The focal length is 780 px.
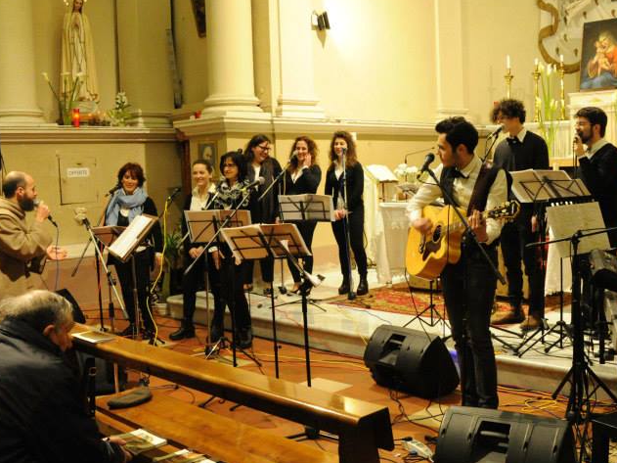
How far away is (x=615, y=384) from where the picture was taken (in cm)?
490

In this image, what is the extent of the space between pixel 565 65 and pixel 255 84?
20.1ft

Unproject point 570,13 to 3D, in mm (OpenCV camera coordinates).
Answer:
(4586, -3821, 13355)

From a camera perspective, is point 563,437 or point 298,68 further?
point 298,68

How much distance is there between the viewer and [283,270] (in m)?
9.26

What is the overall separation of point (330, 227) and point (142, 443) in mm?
7272

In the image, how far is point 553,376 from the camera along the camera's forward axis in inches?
203

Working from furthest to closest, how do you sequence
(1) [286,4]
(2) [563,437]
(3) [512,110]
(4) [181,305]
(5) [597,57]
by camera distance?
1. (5) [597,57]
2. (1) [286,4]
3. (4) [181,305]
4. (3) [512,110]
5. (2) [563,437]

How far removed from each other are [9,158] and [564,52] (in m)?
9.22

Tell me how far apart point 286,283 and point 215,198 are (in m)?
2.97

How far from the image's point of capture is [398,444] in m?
4.49

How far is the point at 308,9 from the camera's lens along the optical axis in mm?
10429

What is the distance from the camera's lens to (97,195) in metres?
10.8

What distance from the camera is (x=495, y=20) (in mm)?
13366

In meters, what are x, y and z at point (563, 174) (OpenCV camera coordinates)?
(1.72, -0.38, 5.13)

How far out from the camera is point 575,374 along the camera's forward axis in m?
4.06

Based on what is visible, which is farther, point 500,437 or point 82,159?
point 82,159

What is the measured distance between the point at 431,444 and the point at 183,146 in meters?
7.85

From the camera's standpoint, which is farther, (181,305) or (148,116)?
(148,116)

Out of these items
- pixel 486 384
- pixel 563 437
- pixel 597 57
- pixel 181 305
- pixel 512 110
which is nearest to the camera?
pixel 563 437

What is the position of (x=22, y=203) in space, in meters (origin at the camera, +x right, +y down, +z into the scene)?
(-2.31, -0.23, 6.44)

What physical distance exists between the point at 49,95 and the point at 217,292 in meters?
5.42

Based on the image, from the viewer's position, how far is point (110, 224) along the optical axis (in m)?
7.39
